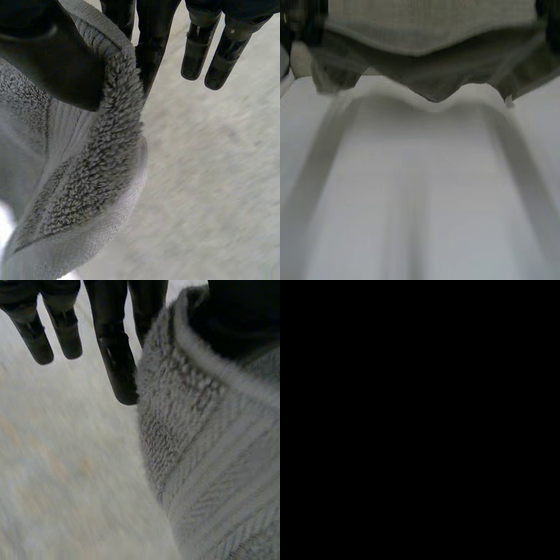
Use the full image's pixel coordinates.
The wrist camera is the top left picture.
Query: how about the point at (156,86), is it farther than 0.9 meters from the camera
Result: no
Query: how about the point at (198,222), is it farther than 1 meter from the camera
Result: no
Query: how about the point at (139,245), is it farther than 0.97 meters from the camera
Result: no
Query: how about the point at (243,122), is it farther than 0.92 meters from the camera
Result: no
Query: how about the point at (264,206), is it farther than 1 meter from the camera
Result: no
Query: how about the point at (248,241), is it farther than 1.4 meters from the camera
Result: no
